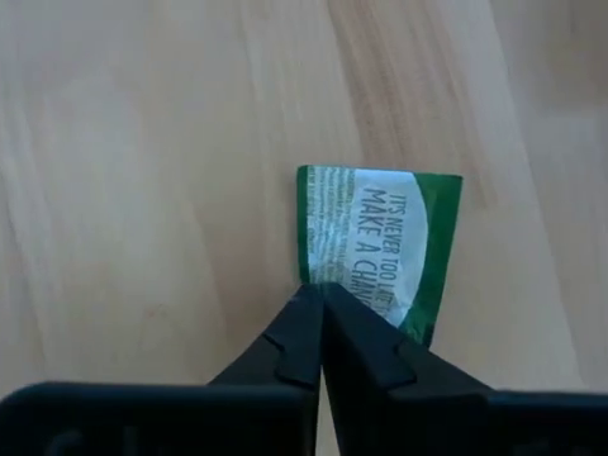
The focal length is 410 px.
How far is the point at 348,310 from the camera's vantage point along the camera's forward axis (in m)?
0.09

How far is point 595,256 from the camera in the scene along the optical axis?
0.361ft

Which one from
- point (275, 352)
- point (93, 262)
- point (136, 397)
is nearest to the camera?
point (136, 397)

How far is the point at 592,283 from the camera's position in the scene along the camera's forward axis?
0.11 meters

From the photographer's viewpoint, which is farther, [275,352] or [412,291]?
[412,291]

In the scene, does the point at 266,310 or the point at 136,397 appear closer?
the point at 136,397

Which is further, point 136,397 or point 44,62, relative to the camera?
point 44,62

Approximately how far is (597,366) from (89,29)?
14.9 cm

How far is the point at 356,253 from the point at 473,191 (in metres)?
0.03

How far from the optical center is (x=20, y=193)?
8.6cm

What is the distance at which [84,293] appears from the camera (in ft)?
0.29

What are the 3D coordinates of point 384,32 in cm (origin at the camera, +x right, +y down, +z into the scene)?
(1.9, -4.7, 10.1)

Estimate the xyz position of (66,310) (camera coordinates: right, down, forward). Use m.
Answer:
(-0.053, 0.019, 0.087)

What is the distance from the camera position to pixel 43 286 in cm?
8.6

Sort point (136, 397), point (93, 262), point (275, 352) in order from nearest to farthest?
1. point (136, 397)
2. point (275, 352)
3. point (93, 262)

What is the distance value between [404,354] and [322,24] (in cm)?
7.6

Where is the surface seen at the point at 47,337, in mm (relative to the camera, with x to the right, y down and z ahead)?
(-57, 25, 86)

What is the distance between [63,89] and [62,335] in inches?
2.18

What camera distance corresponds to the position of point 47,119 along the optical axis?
3.42 inches

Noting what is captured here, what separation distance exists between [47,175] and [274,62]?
5.8cm

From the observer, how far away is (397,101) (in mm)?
101

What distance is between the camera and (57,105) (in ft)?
0.29
